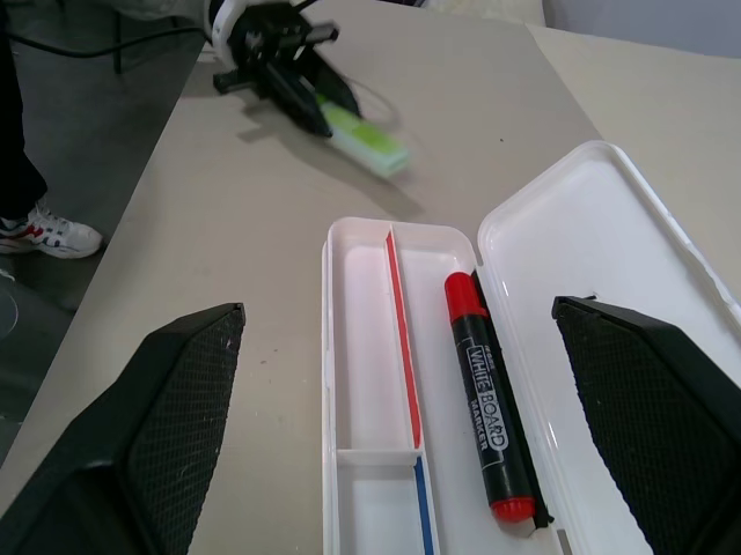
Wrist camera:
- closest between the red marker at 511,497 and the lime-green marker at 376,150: red marker
